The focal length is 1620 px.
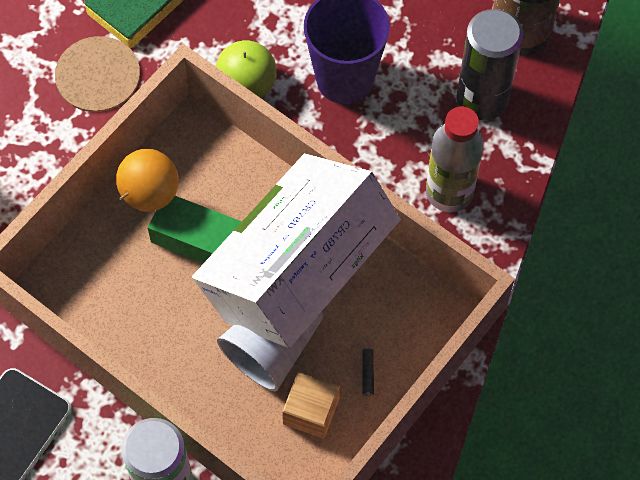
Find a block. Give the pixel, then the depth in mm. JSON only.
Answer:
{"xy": [311, 405], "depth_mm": 1466}

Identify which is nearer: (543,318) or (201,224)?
(201,224)

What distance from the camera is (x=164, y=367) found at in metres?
1.524

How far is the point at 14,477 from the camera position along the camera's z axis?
147.6cm

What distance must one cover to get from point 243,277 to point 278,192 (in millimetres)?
107

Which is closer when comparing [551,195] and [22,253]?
[22,253]

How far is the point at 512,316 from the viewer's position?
2.488 meters

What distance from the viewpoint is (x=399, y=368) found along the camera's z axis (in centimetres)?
152.4

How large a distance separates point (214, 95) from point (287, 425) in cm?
33.9

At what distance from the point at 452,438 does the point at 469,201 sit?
241 millimetres

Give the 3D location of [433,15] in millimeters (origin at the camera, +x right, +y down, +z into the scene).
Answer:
(118, -234, 1683)

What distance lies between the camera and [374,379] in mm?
1519

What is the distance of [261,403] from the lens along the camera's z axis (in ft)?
4.953

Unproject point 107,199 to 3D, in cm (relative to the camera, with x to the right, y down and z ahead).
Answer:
(-21.0, -4.0, 159.4)

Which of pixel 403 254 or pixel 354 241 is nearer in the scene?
pixel 354 241

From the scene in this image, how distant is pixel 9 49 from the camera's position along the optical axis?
166.6cm

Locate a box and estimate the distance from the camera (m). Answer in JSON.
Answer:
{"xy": [297, 248], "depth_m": 1.421}

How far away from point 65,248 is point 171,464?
1.019ft

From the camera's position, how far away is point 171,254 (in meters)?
1.570
